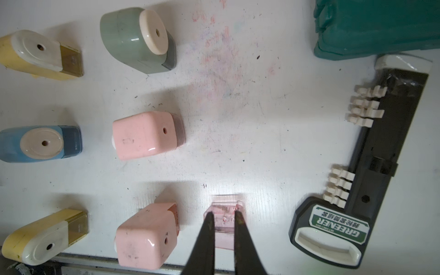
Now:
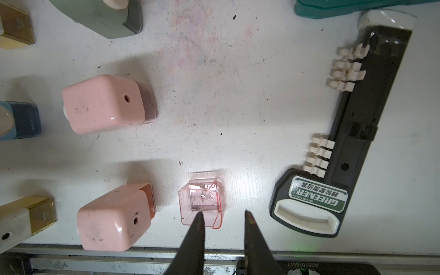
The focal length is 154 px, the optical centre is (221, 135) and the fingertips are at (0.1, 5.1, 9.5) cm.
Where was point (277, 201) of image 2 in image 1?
[298, 228]
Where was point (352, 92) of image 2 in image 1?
[371, 127]
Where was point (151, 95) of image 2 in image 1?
[181, 123]
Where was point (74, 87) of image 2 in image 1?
[122, 121]
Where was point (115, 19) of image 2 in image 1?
[156, 61]
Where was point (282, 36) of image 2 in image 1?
[302, 74]
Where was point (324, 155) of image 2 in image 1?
[344, 186]
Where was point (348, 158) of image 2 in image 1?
[369, 190]
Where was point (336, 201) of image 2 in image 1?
[357, 232]
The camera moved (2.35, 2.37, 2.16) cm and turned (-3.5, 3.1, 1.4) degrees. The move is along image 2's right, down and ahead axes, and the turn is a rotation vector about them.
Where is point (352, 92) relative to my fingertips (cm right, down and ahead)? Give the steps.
Match in image 1: (371, 127)
Lens distortion: small, but non-square pixels can throw off triangulation
Estimated depth ≈ 18.7 cm
Right of the camera ≈ 15.9 cm
Down from the camera ≈ -4.9 cm
Offset = (right, down, depth) − fingertips = (15.9, -4.9, 18.7) − (0.1, 5.1, 9.5) = (15.8, -10.0, 9.2) cm
If I closed now, would that point be between the fingertips? no
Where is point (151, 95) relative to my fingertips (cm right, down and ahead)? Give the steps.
Match in image 1: (181, 123)
Lens distortion: small
Corrected for the turn = (181, 123) rotated by (3.5, -3.1, -1.4) degrees = (171, 114)
Parallax in x = 171 − 151 = 20 px
Pixels from centre = 171 − 221 = -50 px
Depth = (focal length × move right − pixels from centre × move ahead) / parallax = (154 × 2.35 − (-50) × 2.16) / 20 = (361.9 − (-108)) / 20 = 469.9 / 20 = 23.5 cm
Right of the camera ≈ -10.7 cm
Down from the camera ≈ -5.7 cm
Offset = (right, down, depth) − fingertips = (-10.7, -5.7, 23.5) − (0.1, 5.1, 9.5) = (-10.8, -10.8, 14.0) cm
If I closed now, would that point be between the fingertips? no
